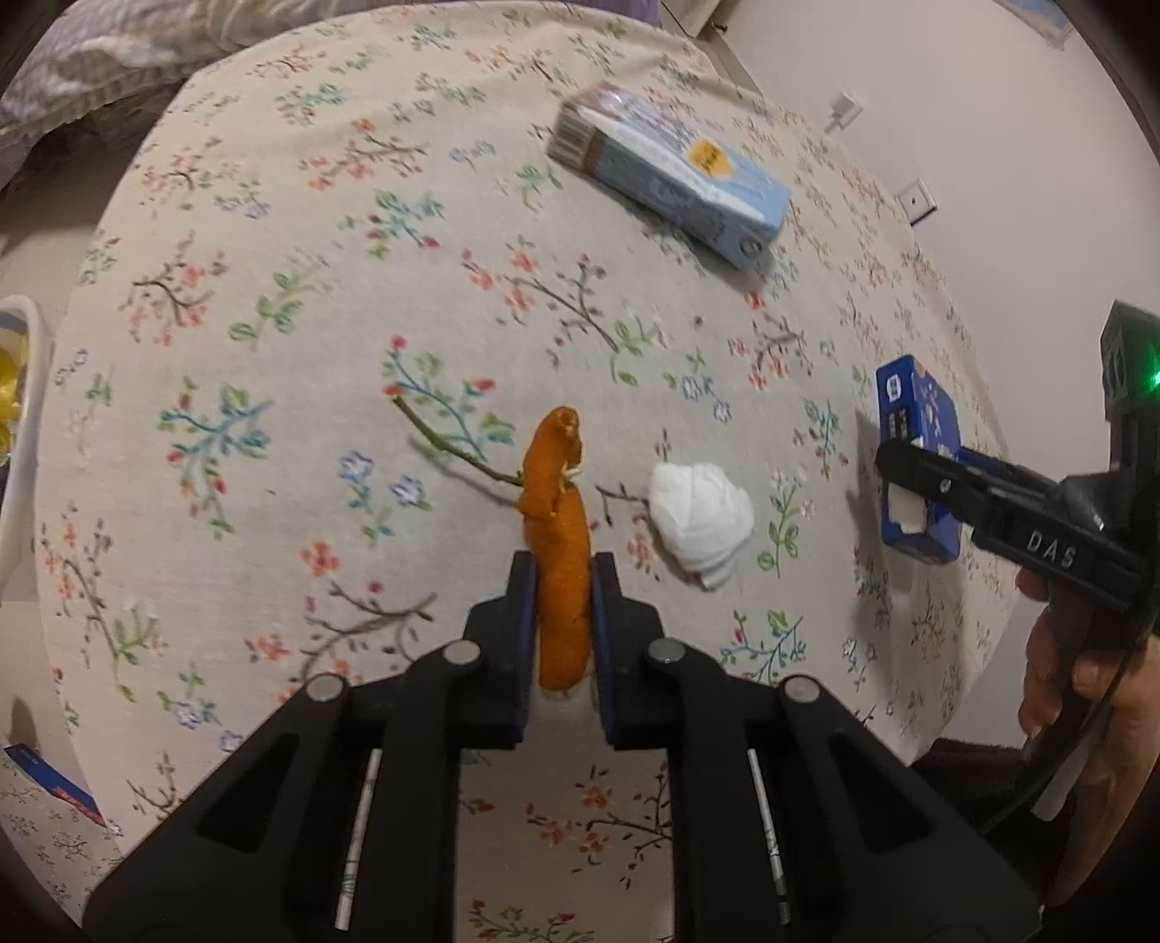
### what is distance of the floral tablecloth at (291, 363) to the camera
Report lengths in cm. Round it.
approx. 13 cm

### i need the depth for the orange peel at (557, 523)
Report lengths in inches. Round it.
approx. 4 in

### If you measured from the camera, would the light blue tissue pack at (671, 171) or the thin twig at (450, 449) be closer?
the thin twig

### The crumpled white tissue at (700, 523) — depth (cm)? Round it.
approx. 13 cm

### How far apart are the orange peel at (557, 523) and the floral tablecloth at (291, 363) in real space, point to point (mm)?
approx. 101 mm

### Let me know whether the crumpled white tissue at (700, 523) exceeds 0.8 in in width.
yes

